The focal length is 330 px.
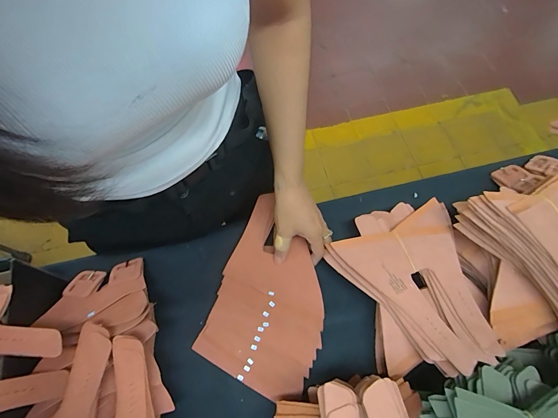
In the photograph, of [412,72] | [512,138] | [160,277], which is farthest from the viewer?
[412,72]

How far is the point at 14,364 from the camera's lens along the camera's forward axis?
36.4 centimetres

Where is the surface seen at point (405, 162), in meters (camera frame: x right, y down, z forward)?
(0.570, -0.210, 1.469)

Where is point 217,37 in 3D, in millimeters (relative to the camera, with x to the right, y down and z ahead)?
(-41, -115, 217)

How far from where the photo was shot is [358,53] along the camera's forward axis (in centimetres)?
177.1

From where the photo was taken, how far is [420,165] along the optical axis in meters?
1.455

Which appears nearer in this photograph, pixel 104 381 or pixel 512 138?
pixel 104 381

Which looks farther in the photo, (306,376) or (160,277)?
(160,277)

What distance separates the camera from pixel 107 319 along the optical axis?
0.431m

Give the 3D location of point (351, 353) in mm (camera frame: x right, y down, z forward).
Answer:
(100, 201, 451)

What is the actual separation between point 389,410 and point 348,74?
66.64 inches

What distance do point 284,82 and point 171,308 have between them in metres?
0.359

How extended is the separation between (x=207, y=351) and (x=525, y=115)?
1.736 metres

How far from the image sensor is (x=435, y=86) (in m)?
1.611

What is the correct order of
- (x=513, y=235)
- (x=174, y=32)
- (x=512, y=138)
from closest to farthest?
(x=174, y=32) < (x=513, y=235) < (x=512, y=138)

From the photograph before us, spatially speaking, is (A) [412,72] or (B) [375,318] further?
(A) [412,72]

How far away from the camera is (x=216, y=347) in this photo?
45.5 cm

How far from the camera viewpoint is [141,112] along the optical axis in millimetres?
217

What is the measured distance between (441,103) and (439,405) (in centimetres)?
156.5

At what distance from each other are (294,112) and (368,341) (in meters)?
0.328

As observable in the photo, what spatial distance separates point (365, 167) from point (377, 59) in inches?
27.34

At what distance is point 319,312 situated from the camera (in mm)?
458

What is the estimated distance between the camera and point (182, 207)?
0.396 meters
